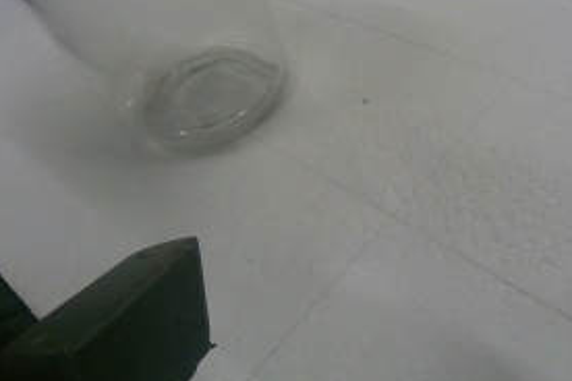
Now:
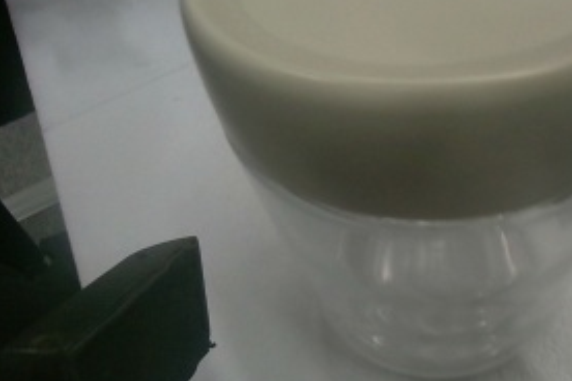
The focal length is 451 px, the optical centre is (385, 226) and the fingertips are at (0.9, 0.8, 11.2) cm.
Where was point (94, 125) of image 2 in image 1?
out of view
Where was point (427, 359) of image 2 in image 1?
[218, 132]
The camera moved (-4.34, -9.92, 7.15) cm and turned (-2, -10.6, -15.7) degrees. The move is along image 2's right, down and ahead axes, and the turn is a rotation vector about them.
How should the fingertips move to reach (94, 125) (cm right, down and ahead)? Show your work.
Same point in image 1: out of view, so can't triangulate
Estimated depth ~ 22.8 cm
Right of the camera ~ -14.9 cm
Down from the camera ~ -5.2 cm
From the fingertips = (right, down, depth) - fingertips = (-14.9, -5.2, 22.8) - (0.9, 0.8, 11.2) = (-15.8, -6.0, 11.6) cm
Would closing now pinch that exact spot? no
